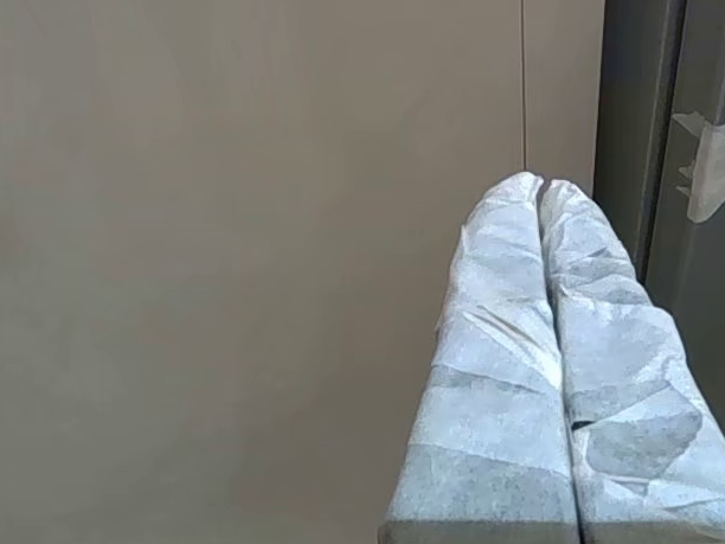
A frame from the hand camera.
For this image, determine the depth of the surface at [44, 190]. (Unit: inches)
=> 17.2 inches
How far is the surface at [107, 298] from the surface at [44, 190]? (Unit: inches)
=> 3.6 inches
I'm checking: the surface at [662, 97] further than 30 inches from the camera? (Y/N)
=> N
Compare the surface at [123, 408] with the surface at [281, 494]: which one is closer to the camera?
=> the surface at [123, 408]
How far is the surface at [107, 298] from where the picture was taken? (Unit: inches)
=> 19.9 inches
